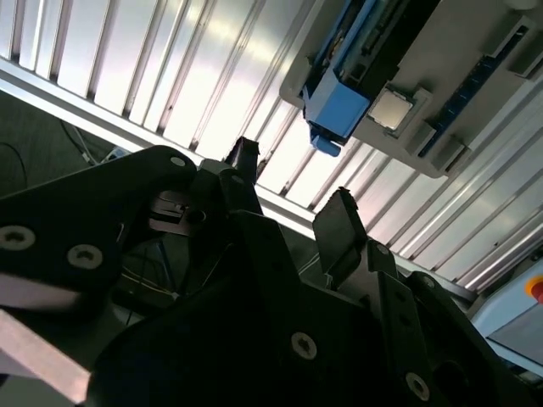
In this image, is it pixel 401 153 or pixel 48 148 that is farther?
pixel 48 148

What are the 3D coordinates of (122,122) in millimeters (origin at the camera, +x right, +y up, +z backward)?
(-164, 89, -373)

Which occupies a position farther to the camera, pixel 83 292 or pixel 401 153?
pixel 401 153

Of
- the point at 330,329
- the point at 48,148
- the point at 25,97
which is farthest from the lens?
the point at 48,148

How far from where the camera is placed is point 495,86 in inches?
12.84

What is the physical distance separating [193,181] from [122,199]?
28 millimetres

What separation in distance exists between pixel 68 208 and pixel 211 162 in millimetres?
58

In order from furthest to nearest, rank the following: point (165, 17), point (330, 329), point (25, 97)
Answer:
1. point (25, 97)
2. point (165, 17)
3. point (330, 329)

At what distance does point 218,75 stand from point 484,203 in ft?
1.134

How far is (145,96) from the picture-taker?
0.360 meters

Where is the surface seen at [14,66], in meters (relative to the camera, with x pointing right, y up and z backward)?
(-0.265, 0.141, -0.345)

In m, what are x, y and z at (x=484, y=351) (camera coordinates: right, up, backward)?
(0.059, -0.042, -0.092)

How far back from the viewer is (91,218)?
0.235ft

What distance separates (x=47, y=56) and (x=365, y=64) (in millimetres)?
330

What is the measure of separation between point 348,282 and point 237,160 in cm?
6.2

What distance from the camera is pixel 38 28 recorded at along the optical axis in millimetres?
329

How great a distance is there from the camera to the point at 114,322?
6.5 centimetres

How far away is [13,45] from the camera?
340 millimetres

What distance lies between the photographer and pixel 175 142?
38.6cm

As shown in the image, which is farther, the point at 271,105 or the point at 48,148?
the point at 48,148

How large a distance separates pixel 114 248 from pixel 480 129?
1.273ft

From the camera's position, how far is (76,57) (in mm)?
341

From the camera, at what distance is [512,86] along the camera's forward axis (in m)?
0.326
